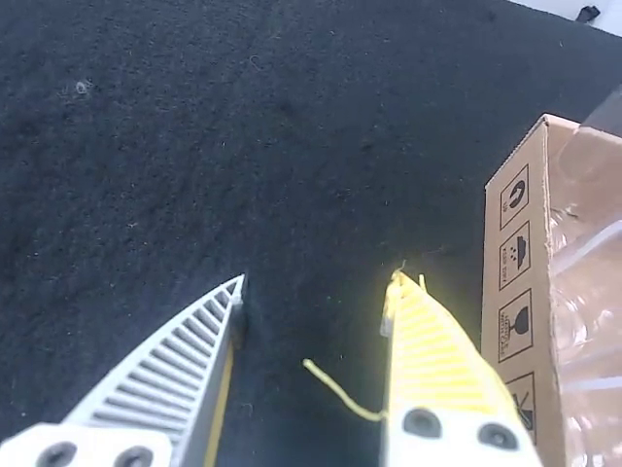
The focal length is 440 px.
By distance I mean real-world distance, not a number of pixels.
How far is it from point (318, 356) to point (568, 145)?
0.12 meters

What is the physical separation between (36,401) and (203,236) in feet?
0.26

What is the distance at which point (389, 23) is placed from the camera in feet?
0.95

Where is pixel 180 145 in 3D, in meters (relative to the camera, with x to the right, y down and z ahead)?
(-0.061, -0.042, 0.209)

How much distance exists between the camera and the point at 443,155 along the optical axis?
0.22 m

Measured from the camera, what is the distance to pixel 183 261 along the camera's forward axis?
17.3 centimetres

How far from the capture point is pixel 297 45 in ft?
0.87

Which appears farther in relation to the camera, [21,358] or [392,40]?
[392,40]

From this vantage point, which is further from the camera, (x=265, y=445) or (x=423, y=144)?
(x=423, y=144)

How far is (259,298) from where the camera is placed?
167 mm

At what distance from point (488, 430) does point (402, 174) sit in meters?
0.15

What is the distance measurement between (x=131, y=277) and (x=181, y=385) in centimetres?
8.3

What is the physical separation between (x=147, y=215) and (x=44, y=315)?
0.05 m

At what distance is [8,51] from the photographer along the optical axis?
23.5cm

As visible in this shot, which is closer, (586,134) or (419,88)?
(586,134)

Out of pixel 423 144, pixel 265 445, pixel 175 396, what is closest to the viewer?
pixel 175 396

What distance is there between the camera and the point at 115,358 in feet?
0.49

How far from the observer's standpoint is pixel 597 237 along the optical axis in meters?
0.20

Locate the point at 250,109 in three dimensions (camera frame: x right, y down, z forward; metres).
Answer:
(-0.030, -0.065, 0.227)

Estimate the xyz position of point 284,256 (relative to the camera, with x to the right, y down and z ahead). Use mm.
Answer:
(-10, 9, 179)

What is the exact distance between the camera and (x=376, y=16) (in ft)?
0.96

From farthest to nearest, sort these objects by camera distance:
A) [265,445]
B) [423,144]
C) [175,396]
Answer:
[423,144] > [265,445] > [175,396]

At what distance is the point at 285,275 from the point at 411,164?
0.289ft
